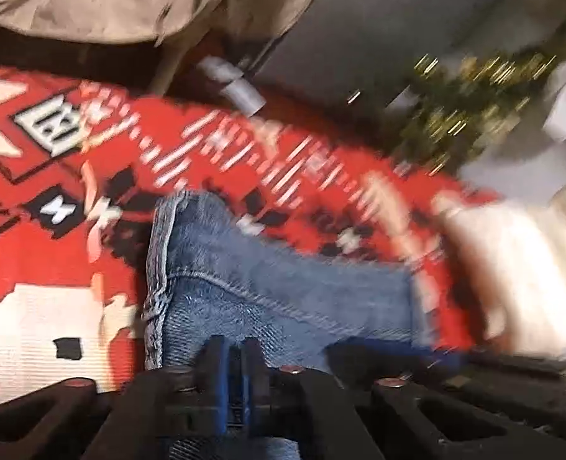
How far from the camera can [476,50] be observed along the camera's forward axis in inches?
50.51

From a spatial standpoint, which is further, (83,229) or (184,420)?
(83,229)

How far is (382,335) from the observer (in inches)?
9.41

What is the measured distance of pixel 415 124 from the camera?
51.76 inches

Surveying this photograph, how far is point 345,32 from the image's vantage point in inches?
49.65

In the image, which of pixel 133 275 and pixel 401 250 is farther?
pixel 401 250

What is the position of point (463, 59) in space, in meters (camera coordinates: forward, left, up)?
(1.218, -0.537, 0.495)

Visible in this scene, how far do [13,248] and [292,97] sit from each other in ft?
4.489

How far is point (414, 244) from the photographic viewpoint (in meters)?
0.367

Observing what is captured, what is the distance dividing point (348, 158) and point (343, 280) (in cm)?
16.0

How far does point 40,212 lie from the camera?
187mm

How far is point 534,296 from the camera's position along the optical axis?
305mm

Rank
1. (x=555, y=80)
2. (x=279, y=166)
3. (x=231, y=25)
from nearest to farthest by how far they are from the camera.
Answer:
(x=279, y=166) → (x=231, y=25) → (x=555, y=80)

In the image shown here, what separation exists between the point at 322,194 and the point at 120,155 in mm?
147

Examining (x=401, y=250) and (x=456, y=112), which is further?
(x=456, y=112)

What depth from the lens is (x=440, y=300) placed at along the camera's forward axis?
346 mm

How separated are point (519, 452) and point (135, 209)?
0.654 ft

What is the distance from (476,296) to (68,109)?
349 mm

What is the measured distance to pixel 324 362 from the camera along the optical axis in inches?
8.12

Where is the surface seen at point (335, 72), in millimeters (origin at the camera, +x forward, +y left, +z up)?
(1396, -171, 494)

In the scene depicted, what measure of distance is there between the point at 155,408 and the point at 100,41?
500 millimetres

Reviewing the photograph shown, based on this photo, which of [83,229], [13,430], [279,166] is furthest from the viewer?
[279,166]

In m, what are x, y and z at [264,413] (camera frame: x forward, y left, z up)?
(0.102, 0.004, -0.043)
